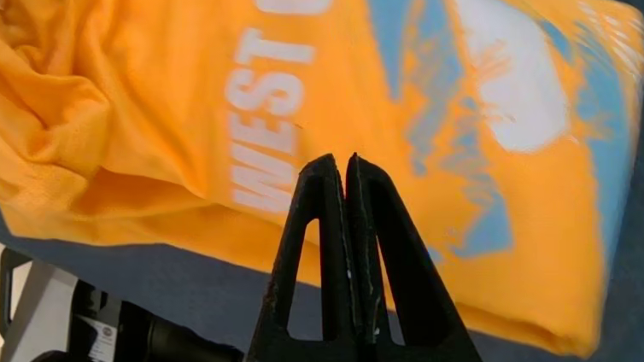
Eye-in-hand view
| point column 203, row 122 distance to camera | 20 cm |
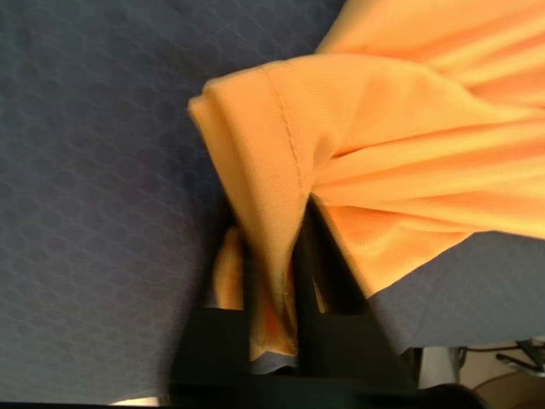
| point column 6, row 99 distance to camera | 10 cm |
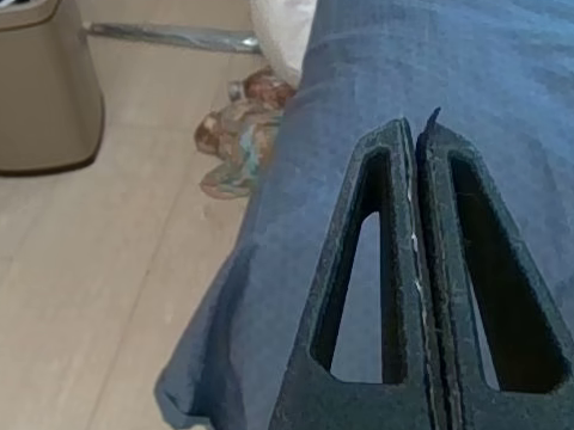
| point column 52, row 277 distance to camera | 95 cm |
